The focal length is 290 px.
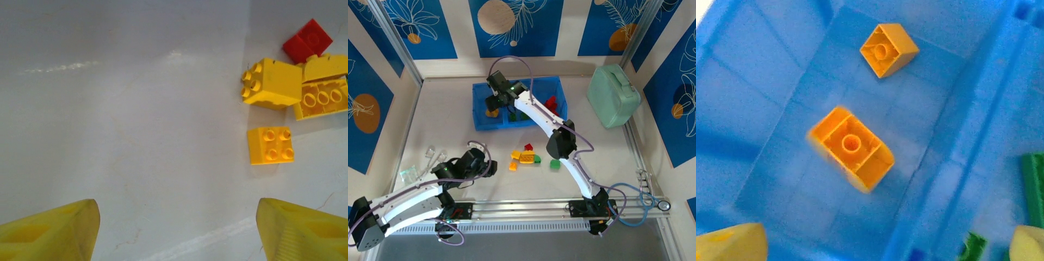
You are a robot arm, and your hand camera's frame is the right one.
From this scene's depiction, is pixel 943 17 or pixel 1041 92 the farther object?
pixel 1041 92

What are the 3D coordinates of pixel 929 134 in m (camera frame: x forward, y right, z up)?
(0.241, 0.051, -0.003)

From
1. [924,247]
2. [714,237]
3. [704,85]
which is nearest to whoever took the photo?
[714,237]

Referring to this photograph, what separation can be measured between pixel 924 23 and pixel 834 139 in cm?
12.2

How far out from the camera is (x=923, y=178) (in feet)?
0.558

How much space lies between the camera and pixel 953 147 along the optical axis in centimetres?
13.0

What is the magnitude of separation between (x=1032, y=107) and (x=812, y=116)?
0.191 metres

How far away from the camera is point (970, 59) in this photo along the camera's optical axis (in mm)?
231

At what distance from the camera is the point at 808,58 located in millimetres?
253

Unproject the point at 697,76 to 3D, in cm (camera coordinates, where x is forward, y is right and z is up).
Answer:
(15.2, -8.9, 2.8)

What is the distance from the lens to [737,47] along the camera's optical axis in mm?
169

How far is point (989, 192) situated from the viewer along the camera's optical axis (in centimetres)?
22.9

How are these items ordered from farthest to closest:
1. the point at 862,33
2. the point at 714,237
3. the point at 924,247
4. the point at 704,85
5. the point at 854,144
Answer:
1. the point at 862,33
2. the point at 854,144
3. the point at 704,85
4. the point at 924,247
5. the point at 714,237

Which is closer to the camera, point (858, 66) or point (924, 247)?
point (924, 247)

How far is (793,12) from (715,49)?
0.068 m

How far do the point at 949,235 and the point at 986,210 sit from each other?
121 millimetres

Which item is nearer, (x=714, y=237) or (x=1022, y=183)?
(x=714, y=237)

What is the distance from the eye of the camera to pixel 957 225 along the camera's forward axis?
124 millimetres

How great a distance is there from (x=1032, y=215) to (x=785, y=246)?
19.5 centimetres

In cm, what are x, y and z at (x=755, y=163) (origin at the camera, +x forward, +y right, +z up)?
(24.5, -9.6, -2.8)

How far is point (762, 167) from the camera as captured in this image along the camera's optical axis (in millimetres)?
245

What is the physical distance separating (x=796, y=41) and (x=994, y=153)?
0.552 feet

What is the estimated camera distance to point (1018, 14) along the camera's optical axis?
142 millimetres
